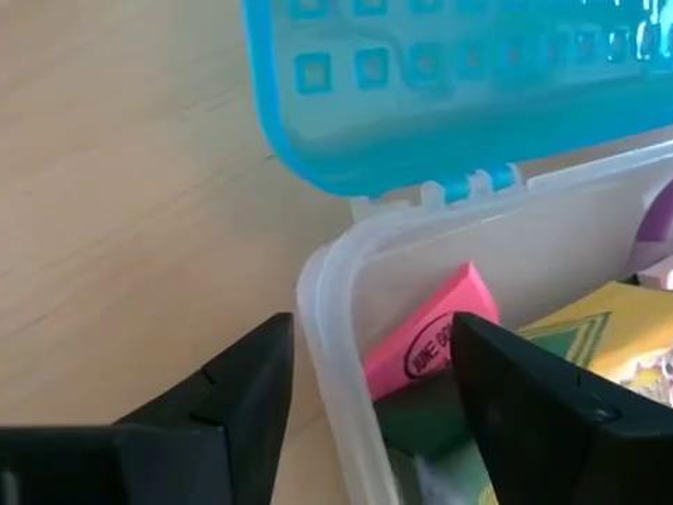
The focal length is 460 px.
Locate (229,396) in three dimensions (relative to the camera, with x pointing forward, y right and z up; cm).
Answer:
(6.5, -1.5, -2.1)

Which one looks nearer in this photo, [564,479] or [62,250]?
[564,479]

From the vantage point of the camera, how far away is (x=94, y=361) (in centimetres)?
11.0

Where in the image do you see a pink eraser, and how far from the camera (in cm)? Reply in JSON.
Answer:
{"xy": [432, 344], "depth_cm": 12.8}

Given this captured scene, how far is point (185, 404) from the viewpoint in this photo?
6.2cm

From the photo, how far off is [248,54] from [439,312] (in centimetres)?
9.1

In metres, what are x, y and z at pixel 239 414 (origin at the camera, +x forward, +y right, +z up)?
(0.062, -0.014, -0.022)

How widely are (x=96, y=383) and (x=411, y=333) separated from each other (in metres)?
0.082

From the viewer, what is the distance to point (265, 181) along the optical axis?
131 mm

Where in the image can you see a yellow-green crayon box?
(640, 349)

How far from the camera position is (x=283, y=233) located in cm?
13.1

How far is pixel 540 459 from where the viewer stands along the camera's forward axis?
0.214 feet

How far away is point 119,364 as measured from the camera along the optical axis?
11.2 centimetres

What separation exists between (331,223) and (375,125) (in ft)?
0.108

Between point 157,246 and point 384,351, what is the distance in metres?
0.067

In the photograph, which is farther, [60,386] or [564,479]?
[60,386]

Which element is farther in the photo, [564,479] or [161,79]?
[161,79]

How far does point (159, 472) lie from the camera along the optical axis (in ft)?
0.131

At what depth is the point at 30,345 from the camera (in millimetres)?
104
